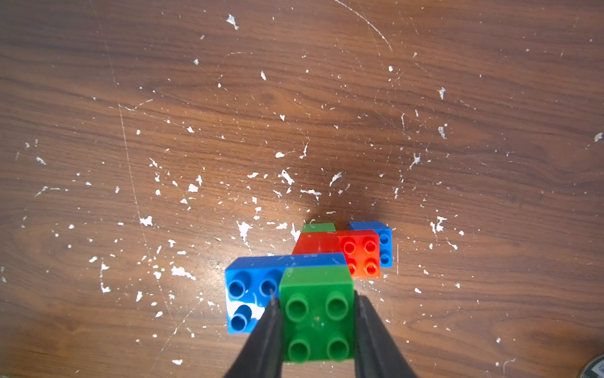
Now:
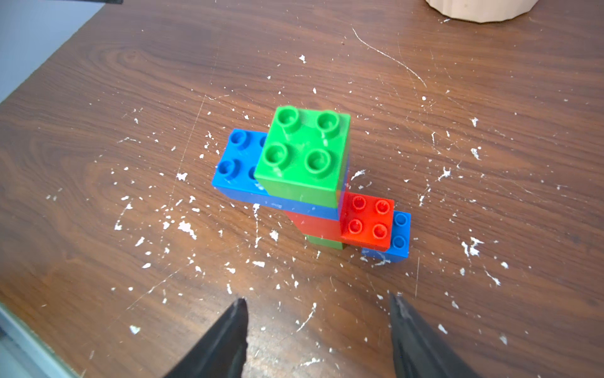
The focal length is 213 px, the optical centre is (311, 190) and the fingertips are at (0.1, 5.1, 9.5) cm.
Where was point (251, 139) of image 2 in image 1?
[251, 286]
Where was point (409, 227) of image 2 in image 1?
[391, 240]
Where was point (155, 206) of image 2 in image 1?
[135, 260]
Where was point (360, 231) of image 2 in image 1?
[356, 271]
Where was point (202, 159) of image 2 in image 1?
[161, 196]
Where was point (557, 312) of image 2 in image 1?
[493, 256]
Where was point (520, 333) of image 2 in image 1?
[468, 278]
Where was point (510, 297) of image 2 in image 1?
[464, 255]
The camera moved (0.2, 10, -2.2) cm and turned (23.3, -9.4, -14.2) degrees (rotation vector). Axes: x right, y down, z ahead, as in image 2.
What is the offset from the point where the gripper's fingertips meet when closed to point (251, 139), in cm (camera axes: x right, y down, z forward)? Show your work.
In image 1: (251, 286)
Lens distortion: small
Without the rotation = (251, 286) rotated by (-23.3, 9.4, 14.2) degrees = (235, 391)
Parallax in y = 391 - 139 = 252 px
Pixels from centre = 391 - 190 = 201 px
Depth = (focal length × move down - pixels from centre × move ahead) / parallax = (213 × 10 - 201 × (-2.2)) / 252 = (2130 - (-442.2)) / 252 = 2572.2 / 252 = 10.2 cm
Right of the camera = (x - centre x) × depth / focal length = (251 - 311) × 10.2 / 213 = -2.9 cm
Down from the camera = (y - centre y) × depth / focal length = (139 - 190) × 10.2 / 213 = -2.4 cm
Offset = (right, down, depth) - fingertips = (-2.9, -2.4, 10.2) - (0.1, 5.1, 9.5) = (-3.0, -7.5, 0.7) cm
Between the fingers? no
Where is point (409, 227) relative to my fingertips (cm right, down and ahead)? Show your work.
In image 1: (391, 240)
Lens distortion: small
Without the rotation = (391, 240) rotated by (-23.3, 9.4, 14.2) degrees = (427, 390)
Parallax in y = 390 - 227 = 163 px
Pixels from centre = 390 - 190 = 200 px
Depth = (focal length × move down - pixels from centre × move ahead) / parallax = (213 × 10 - 200 × (-2.2)) / 163 = (2130 - (-440)) / 163 = 2570 / 163 = 15.8 cm
Right of the camera ≈ 7.2 cm
Down from the camera ≈ 2.6 cm
Offset = (right, down, depth) - fingertips = (7.2, 2.6, 15.8) - (0.1, 5.1, 9.5) = (7.1, -2.5, 6.3) cm
Between the fingers? no
